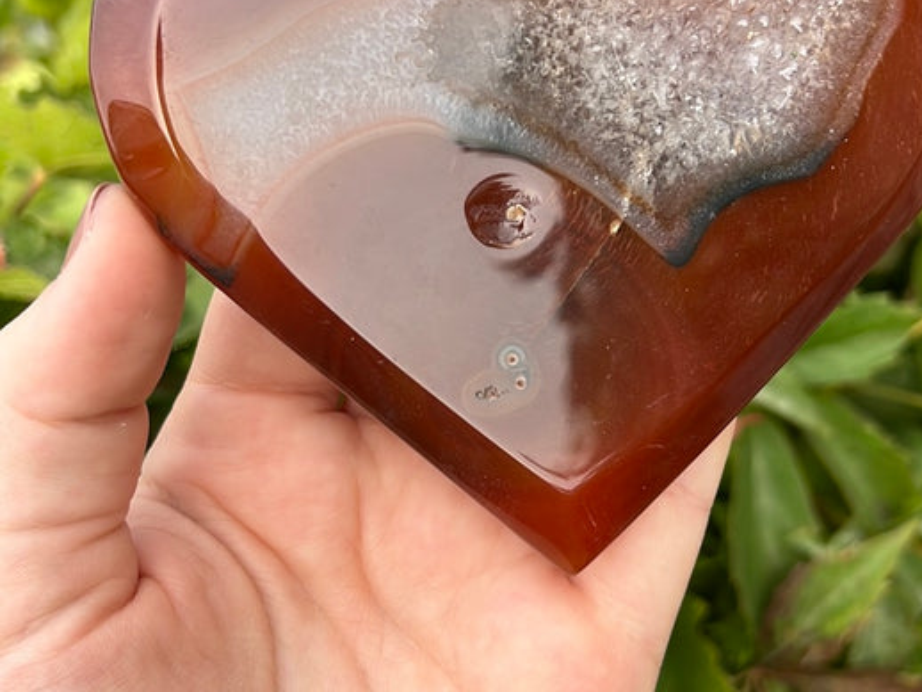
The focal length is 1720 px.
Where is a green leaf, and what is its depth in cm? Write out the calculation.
Pixel: (764, 513)
Edges: (757, 623), (769, 420)
Size in pixels = √((769 − 757)² + (623 − 420)²) = 203 px
Physical size ≈ 6.0 cm
Depth = focal length × physical size / size in pixels = 1720 × 6.0 / 203 = 50.8 cm
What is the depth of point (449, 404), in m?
0.39
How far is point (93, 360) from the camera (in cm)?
38.6
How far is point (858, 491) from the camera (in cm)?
51.8
